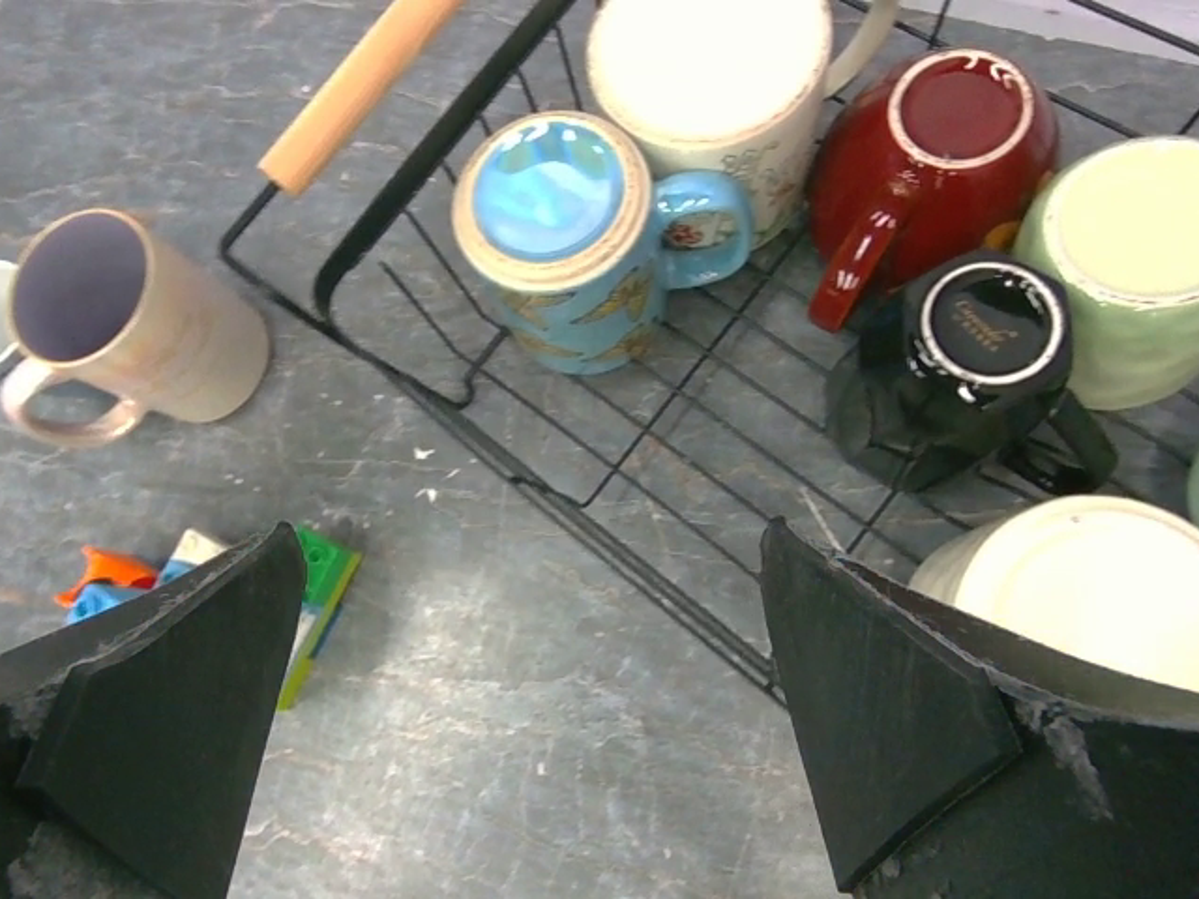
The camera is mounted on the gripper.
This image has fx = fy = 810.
The arm sets a ruler down so it separates the dark red mug at (x=941, y=145) from the cream mug at (x=180, y=364). Which side of the ruler is the cream mug at (x=180, y=364) on in the image, right or left? left
If a gripper meant to grasp the leftmost of the dark red mug at (x=941, y=145) or the pale green mug at (x=1156, y=225) in the image slipped onto the other one, which did it end up grasping? the pale green mug
To start with the rightmost of the two items in the image, which should the arm pick up, the black mug at (x=947, y=384) or the cream mug at (x=180, y=364)? the black mug
Suppose a person claims the black mug at (x=947, y=384) is closer to the lens than the cream mug at (x=180, y=364). Is that person wrong or right? right
Panning which way, right or left, would be a mistake if you want the pale green mug at (x=1156, y=225) centred in the shot? left
